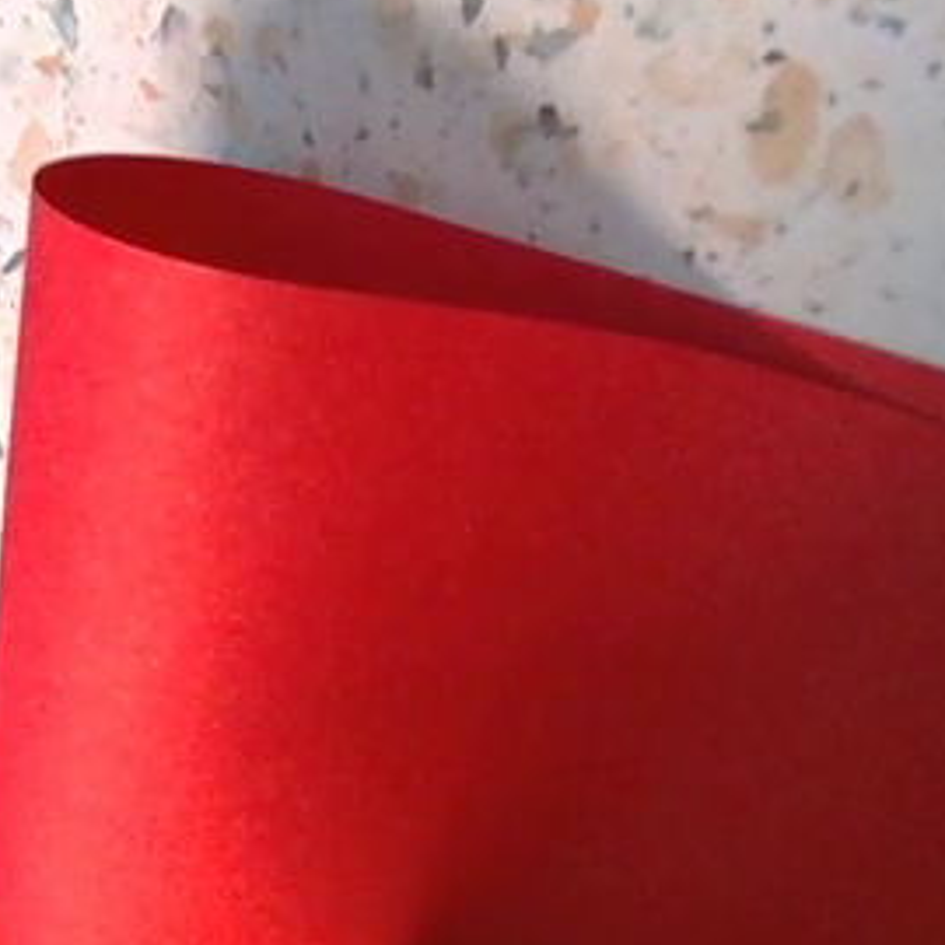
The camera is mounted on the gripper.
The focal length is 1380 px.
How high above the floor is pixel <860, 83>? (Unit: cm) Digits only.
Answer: 0.0
